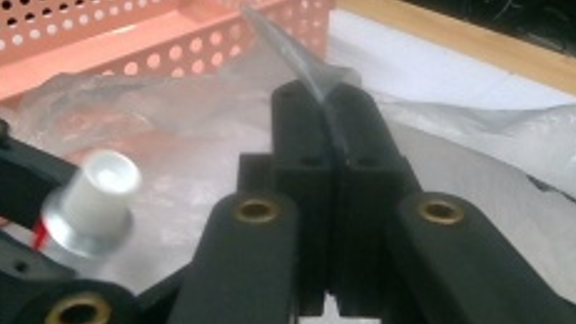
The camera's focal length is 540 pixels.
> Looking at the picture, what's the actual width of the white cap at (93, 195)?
I'd say 2.6 cm.
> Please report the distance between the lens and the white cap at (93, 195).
Roughly 12.8 cm.
